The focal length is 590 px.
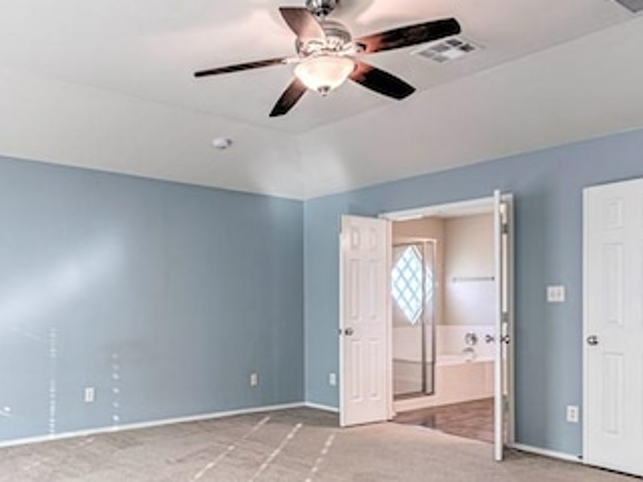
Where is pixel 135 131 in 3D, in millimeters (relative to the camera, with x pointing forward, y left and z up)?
(4788, 1553, 906)

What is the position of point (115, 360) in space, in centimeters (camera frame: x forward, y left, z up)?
(508, 189, -109)

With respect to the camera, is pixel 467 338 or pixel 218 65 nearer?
pixel 218 65

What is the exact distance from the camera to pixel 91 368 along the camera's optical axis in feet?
16.0

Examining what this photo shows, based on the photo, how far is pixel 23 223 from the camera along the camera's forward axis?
181 inches

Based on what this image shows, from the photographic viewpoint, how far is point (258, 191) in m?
6.45

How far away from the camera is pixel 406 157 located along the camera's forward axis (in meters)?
5.70

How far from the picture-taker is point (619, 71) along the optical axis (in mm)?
4230

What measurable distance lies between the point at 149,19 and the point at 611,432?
13.6 ft

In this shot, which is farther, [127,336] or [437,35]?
[127,336]

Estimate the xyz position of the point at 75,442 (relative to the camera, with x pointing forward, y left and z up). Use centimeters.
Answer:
(447, 204, -167)

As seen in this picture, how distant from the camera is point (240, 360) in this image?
612 cm

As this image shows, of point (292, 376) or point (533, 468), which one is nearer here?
point (533, 468)

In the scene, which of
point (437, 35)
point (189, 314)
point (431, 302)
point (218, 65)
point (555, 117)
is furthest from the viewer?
point (431, 302)

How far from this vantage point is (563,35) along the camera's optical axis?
3.94 meters

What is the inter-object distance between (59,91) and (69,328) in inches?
78.1

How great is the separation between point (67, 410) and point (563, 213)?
4.34 m

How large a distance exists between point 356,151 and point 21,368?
358 cm

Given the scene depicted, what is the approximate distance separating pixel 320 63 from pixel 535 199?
2.85 metres

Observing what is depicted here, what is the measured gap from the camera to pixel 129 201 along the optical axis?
5.36 metres

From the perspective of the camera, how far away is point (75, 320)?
4824mm

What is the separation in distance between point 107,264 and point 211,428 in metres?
1.81

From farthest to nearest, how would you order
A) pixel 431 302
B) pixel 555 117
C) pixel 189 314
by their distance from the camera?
1. pixel 431 302
2. pixel 189 314
3. pixel 555 117
